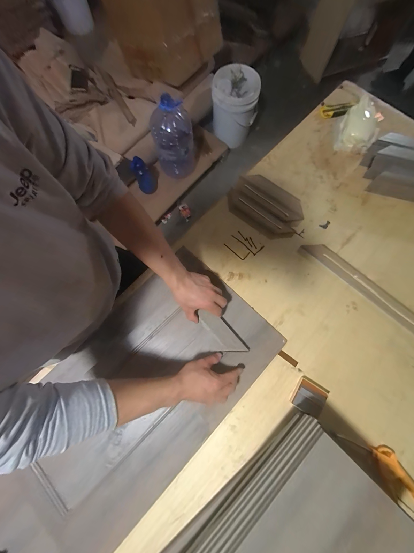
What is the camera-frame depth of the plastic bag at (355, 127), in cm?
65.4
